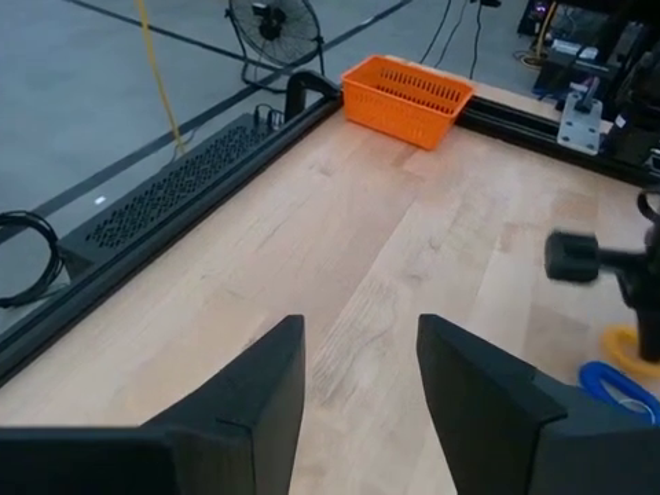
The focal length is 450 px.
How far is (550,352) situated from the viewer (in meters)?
0.36

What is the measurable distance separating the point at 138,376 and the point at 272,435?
263 mm

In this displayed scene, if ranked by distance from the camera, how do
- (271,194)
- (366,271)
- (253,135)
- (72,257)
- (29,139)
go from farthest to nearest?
(29,139) → (253,135) → (72,257) → (271,194) → (366,271)

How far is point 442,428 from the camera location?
0.09 m

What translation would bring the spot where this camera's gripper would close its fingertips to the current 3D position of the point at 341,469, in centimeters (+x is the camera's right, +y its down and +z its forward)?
(0.0, 11.5, 16.0)

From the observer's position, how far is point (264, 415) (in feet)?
0.21

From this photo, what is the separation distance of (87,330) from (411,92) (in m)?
0.51

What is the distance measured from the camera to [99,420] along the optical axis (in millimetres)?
270

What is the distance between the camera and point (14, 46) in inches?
100.04

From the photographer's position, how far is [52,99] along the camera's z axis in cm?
216.8

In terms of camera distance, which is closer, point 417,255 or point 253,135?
point 417,255

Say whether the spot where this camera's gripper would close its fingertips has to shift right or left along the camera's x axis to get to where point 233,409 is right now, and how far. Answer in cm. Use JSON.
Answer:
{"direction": "left", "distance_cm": 2.0}

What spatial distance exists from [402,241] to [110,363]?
27.2 centimetres

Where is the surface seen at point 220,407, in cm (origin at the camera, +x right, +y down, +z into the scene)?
(-1.5, 2.3, 6.2)

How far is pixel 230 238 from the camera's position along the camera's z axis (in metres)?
0.41

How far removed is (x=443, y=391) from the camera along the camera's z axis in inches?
3.48

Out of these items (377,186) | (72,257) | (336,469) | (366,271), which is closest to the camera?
(336,469)

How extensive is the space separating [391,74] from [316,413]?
19.78 inches

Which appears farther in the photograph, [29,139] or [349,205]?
[29,139]

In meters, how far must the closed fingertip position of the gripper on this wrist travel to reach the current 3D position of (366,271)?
0.29

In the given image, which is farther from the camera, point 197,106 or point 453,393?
point 197,106

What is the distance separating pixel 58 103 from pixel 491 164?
228.6cm

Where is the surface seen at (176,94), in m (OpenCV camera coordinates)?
(-0.827, -0.826, 2.374)

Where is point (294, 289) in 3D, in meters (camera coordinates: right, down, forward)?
(-0.030, 0.035, 0.371)

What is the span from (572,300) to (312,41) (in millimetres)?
2304

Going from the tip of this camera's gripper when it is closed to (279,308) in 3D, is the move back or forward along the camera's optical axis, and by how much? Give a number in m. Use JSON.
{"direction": "forward", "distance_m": 0.244}

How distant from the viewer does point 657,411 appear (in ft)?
1.05
